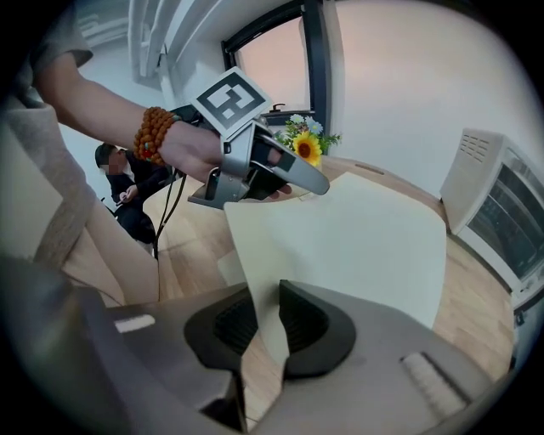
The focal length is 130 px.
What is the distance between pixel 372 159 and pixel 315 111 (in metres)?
0.466

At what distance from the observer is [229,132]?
0.106 meters

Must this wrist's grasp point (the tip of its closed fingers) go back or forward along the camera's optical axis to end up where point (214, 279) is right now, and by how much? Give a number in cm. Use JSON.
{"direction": "forward", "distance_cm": 8.0}

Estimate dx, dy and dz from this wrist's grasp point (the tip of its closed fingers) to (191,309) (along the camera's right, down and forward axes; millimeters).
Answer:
(-36, -3, -54)

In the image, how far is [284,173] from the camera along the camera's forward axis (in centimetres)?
14.3

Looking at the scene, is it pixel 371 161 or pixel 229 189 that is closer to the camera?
pixel 229 189

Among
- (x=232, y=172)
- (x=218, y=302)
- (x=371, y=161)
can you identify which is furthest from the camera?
(x=371, y=161)

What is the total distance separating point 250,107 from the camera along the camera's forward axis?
101 mm

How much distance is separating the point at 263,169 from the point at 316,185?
0.071m

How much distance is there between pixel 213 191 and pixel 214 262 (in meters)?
0.131

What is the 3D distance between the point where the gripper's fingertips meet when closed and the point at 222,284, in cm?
11.6

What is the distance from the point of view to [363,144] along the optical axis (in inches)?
25.07

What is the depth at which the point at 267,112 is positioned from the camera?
94.9 cm

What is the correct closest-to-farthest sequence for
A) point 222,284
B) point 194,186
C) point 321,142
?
point 222,284, point 321,142, point 194,186

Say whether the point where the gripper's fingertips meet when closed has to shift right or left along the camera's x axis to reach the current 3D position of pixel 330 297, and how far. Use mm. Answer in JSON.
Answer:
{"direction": "right", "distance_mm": 44}

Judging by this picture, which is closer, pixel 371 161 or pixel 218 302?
pixel 218 302

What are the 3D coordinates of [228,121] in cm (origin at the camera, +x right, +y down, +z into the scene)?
(-4.3, -9.2, 10.2)

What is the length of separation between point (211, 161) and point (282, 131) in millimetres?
1028

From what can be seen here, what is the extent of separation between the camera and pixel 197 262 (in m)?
0.211

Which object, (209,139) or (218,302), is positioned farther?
(209,139)

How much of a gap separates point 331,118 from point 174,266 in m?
1.046

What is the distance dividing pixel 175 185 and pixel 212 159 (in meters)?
0.544

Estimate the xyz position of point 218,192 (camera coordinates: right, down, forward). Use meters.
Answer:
(-0.065, -0.029, 0.146)

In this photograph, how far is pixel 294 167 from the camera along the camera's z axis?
0.141 metres

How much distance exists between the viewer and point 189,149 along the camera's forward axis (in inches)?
4.97

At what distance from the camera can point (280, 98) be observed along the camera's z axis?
0.793m

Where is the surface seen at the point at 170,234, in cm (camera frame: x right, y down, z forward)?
(-25.8, 4.6, 27.1)
